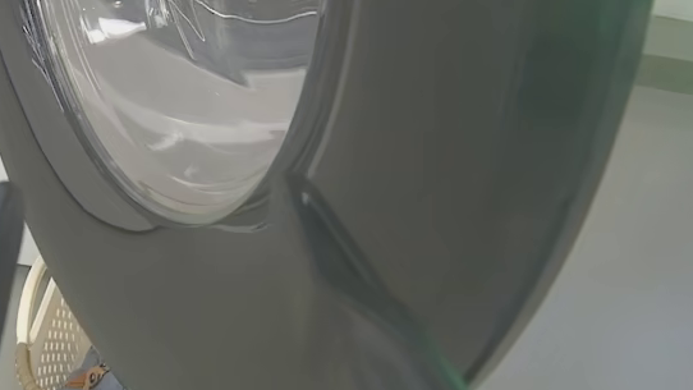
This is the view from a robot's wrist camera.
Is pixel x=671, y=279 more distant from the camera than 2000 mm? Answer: No
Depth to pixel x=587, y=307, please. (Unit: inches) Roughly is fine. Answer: About 34 in
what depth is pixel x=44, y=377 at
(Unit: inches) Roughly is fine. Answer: About 19 in
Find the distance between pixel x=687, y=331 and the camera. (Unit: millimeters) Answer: About 869 mm
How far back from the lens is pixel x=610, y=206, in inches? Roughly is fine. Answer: About 41 in
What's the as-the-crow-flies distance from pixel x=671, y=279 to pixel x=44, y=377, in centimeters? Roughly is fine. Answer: About 77 cm
